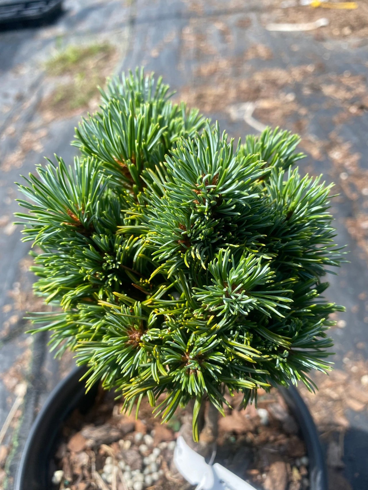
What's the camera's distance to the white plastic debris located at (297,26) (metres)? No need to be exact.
0.85 metres

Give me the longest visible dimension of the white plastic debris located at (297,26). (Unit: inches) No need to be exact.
5 inches

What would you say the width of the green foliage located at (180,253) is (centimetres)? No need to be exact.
20 centimetres

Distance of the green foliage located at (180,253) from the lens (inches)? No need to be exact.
11 inches

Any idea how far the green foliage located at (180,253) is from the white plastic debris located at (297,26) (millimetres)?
746 millimetres

